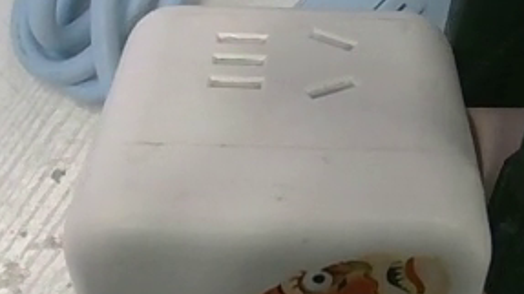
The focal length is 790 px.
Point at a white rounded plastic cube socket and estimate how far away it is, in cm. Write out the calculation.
Position in the image: (278, 241)
Edge pixels: (67, 225), (488, 239)
Apparent size = sqrt((488 - 67)^2 + (239 - 225)^2) = 421 px
Physical size ≈ 5.3 cm
Depth = focal length * physical size / apparent size = 790 * 5.3 / 421 = 9.9 cm
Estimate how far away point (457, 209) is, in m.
0.101
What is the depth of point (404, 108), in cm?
11.3
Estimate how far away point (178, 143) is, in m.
0.106
